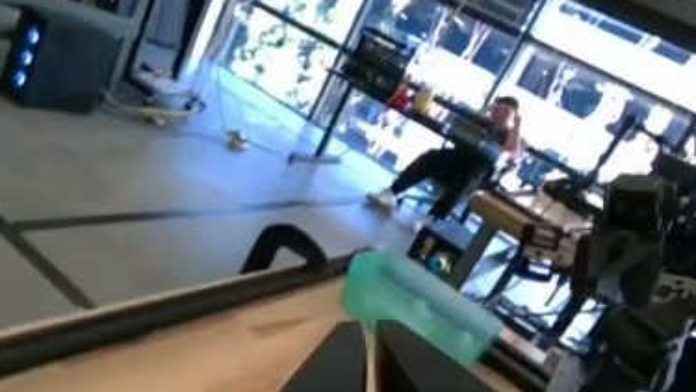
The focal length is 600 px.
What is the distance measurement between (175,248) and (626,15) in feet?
10.655

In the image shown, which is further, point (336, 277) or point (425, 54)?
point (425, 54)

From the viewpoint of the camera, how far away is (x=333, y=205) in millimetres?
4316

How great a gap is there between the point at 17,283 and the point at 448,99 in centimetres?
319.9

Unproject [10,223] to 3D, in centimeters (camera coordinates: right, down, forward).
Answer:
(-125.4, 10.3, 215.1)

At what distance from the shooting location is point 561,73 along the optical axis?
4.195m

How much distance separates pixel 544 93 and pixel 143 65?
2.760 m

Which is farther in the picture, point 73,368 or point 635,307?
point 635,307

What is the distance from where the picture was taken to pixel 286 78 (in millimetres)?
4820

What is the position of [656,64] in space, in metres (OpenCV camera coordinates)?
(1.966, -0.833, 4.031)

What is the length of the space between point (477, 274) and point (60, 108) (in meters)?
2.506

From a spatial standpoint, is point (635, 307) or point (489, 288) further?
point (489, 288)

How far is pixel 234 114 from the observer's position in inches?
189.84

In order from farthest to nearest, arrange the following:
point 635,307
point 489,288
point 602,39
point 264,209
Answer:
1. point 602,39
2. point 264,209
3. point 489,288
4. point 635,307

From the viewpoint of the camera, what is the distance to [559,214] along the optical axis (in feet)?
7.217

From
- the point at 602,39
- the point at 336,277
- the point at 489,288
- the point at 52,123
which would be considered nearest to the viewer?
the point at 336,277

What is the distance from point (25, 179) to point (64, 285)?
2.570 feet

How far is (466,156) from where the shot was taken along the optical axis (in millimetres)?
4136

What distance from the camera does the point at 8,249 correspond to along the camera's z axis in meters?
2.004

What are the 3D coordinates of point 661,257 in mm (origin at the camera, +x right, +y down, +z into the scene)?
(288, 58, 566)

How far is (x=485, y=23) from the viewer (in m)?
4.299

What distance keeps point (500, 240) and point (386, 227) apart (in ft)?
7.268

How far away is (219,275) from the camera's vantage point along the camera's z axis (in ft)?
8.460
